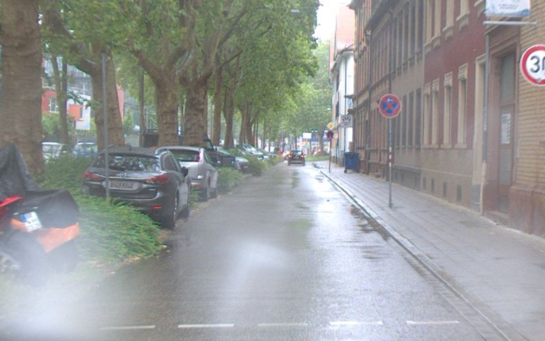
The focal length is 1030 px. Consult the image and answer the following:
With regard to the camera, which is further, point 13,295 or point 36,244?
point 36,244

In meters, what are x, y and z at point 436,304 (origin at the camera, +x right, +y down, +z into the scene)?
(1.77, 1.37, 10.99)

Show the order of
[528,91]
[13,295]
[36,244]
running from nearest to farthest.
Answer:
[13,295] < [36,244] < [528,91]

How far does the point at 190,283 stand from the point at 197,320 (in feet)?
8.93

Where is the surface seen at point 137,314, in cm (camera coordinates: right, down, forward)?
(-134, 137, 1037)

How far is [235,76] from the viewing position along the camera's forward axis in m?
71.8

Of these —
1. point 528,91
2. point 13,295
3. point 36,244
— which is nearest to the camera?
point 13,295

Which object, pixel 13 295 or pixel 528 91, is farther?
pixel 528 91

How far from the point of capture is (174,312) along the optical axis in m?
10.4

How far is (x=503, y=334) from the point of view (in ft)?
30.3

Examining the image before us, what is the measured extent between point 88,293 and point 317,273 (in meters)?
3.11

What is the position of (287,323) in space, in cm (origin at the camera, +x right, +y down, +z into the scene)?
(14, 139, 986)

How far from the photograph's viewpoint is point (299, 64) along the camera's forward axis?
249 ft

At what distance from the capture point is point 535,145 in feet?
60.9

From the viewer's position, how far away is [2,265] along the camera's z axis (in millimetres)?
11488

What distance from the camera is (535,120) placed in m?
18.4

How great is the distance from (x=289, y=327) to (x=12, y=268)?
134 inches

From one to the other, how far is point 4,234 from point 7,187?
129 centimetres

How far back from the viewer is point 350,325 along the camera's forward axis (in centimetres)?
977

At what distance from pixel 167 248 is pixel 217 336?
7.69 meters

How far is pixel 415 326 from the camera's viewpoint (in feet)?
31.5

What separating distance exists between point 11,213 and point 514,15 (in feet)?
34.0
